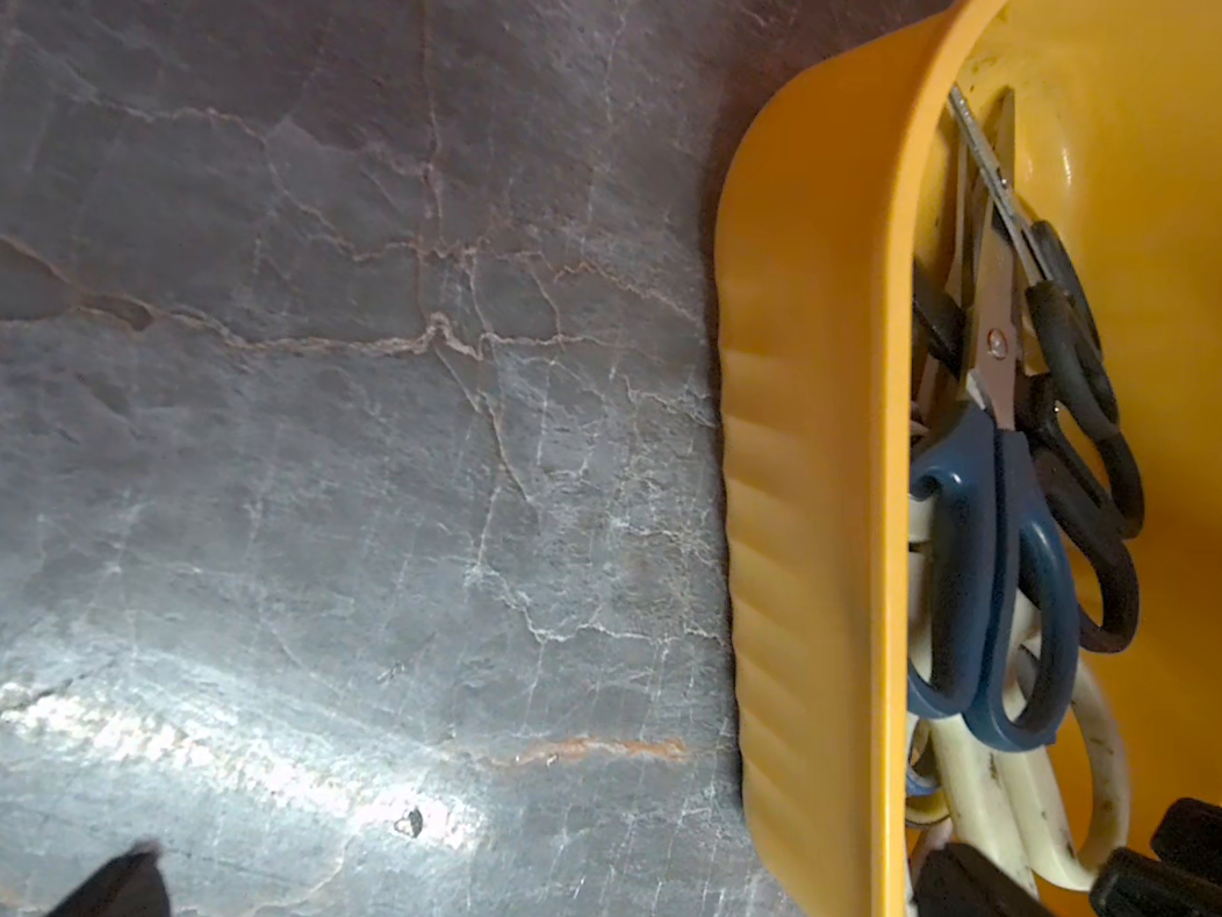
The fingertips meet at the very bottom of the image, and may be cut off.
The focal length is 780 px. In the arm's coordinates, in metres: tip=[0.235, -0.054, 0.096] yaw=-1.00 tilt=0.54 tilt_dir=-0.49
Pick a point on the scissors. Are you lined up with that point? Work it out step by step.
Scissors: pixel (994, 539)
Going straight down, the gripper lands at: (358, 613)
Gap right in the picture ~ 0.131 m
Gap up in the picture ~ 0.011 m
Picture right, in the arm's axes = (cos(yaw), sin(yaw)) = (cos(-1.00), sin(-1.00)) = (0.540, -0.841)
Picture up, in the arm's axes = (-sin(yaw), cos(yaw)) = (0.841, 0.540)
Move = gap right * picture right + gap up * picture up = 0.131 * (0.540, -0.841) + 0.011 * (0.841, 0.540) = (0.080, -0.104) m
New position = tip + move = (0.235, -0.054) + (0.080, -0.104) = (0.315, -0.158) m
Length of the move = sqrt(0.080**2 + (-0.104)**2) = 0.131 m
Lined up (within 0.02 m)? 0.131 >= 0.02, so no
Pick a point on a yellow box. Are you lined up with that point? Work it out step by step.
Yellow box: pixel (1157, 40)
Going straight down, the gripper lands at: (358, 613)
Gap right in the picture ~ 0.198 m
Gap up in the picture ~ 0.120 m
Picture right, in the arm's axes = (cos(yaw), sin(yaw)) = (cos(-1.00), sin(-1.00)) = (0.540, -0.841)
Picture up, in the arm's axes = (-sin(yaw), cos(yaw)) = (0.841, 0.540)
Move = gap right * picture right + gap up * picture up = 0.198 * (0.540, -0.841) + 0.120 * (0.841, 0.540) = (0.208, -0.102) m
New position = tip + move = (0.235, -0.054) + (0.208, -0.102) = (0.443, -0.156) m
Length of the move = sqrt(0.208**2 + (-0.102)**2) = 0.232 m
Lined up (within 0.02 m)? 0.232 >= 0.02, so no
